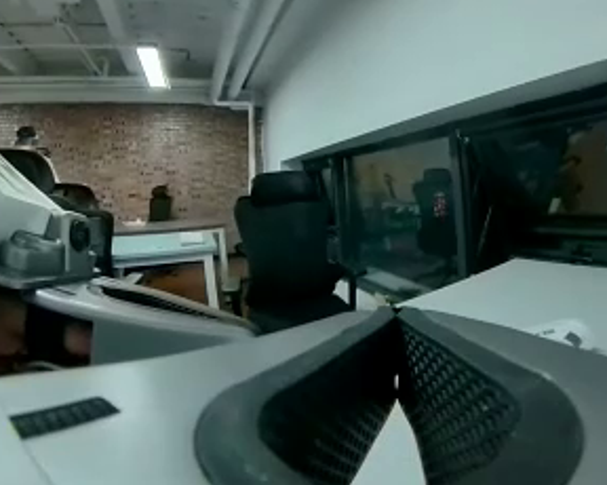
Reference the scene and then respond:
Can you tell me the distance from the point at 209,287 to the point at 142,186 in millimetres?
3186

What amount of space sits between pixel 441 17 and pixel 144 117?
14.279 feet

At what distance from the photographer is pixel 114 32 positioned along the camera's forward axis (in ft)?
8.724

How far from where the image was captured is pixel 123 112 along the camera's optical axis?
417.7cm

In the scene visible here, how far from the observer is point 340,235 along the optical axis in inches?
125.07

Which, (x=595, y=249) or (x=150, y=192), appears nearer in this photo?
(x=595, y=249)

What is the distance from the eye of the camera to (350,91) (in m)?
1.947

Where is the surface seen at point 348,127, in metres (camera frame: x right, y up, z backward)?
(0.283, 0.760, -2.029)

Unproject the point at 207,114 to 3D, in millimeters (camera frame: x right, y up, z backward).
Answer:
(-1451, 1748, -4433)

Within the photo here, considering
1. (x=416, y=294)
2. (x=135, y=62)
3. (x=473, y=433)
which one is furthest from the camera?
(x=135, y=62)

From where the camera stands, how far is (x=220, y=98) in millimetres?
4207

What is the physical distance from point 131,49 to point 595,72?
4.037 m

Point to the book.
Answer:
(576,338)

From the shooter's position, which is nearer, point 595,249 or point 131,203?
point 595,249

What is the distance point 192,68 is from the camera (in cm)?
409.6

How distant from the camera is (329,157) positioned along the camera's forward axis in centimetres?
303.6

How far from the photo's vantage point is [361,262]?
2893 mm

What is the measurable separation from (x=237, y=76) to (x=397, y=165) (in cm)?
245.4
